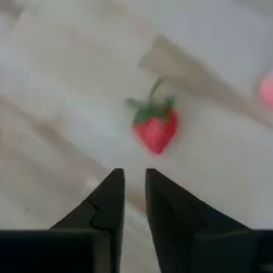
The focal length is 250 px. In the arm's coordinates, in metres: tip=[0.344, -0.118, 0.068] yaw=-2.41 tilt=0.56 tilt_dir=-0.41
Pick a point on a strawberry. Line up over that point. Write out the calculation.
Strawberry: pixel (155, 130)
Spot straight below the gripper: (157, 179)
Gap right in the picture ≈ 0.001 m
Gap up in the picture ≈ 0.035 m
Picture right, in the arm's axes = (cos(yaw), sin(yaw)) = (cos(-2.41), sin(-2.41)) = (-0.744, -0.668)
Picture up, in the arm's axes = (-sin(yaw), cos(yaw)) = (0.668, -0.744)
Move = gap right × picture right + gap up × picture up = 0.001 × (-0.744, -0.668) + 0.035 × (0.668, -0.744) = (0.023, -0.027) m
New position = tip + move = (0.344, -0.118) + (0.023, -0.027) = (0.367, -0.145) m
Distance to move = √(0.023² + (-0.027)²) = 0.035 m
Lined up to begin with (within 0.02 m)? 0.035 ≥ 0.02, so no
